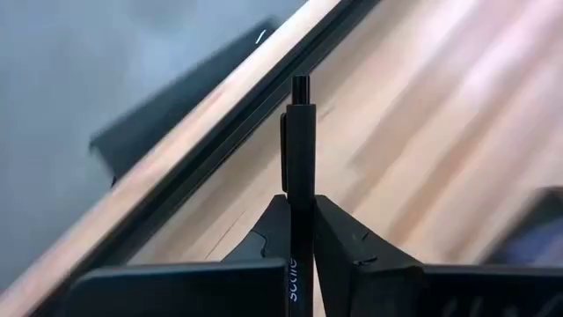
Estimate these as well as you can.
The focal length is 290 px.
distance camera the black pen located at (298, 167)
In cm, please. roughly 9.6 cm
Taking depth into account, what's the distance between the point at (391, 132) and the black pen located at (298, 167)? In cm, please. roughly 14.4 cm
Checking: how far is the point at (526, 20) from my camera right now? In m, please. roughly 0.238 m
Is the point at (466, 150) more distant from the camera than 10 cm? yes
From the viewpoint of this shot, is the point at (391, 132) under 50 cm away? yes
